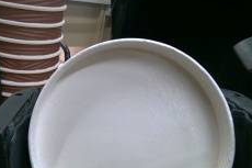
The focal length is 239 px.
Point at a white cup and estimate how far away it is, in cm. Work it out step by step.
Location: (130, 136)
Endpoints: (28, 134), (233, 134)
Apparent size = 233 - 28 = 205 px
Actual size: about 6.8 cm
Depth = focal length * actual size / apparent size = 239 * 6.8 / 205 = 7.9 cm
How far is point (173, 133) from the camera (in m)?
0.084
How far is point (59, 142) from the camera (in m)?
0.086
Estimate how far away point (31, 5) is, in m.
0.212
